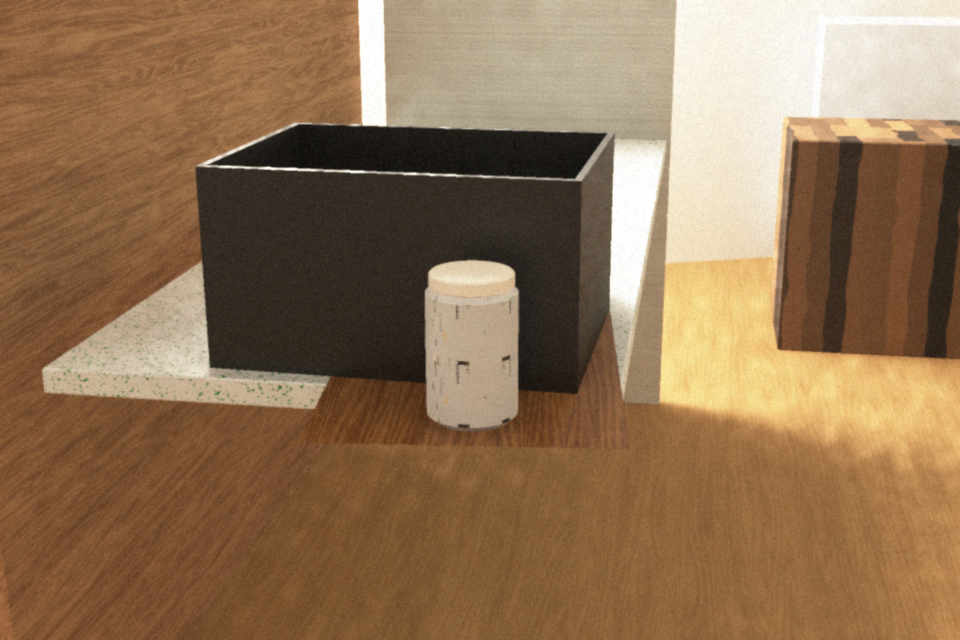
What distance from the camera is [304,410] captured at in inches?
100.48

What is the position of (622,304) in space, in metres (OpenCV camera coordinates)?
(0.179, -0.019, 1.581)

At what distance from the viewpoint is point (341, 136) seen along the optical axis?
1.559 metres

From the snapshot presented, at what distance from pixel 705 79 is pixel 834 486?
1.852 metres

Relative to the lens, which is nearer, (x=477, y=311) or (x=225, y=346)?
(x=477, y=311)

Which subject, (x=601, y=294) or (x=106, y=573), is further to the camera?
(x=106, y=573)

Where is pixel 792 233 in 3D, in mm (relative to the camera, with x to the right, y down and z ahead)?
(800, -221, 3220)

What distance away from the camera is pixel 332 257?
1292 mm

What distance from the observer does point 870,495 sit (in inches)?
97.64

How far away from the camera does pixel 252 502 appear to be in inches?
89.25

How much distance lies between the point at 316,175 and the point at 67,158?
1.427ft

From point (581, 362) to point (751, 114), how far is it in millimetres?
2969

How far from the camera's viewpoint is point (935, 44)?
3.781 m

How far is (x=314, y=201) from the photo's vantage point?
127.8 centimetres

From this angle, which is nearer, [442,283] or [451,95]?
[442,283]

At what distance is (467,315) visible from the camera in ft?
3.764

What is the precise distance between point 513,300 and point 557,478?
144.0cm
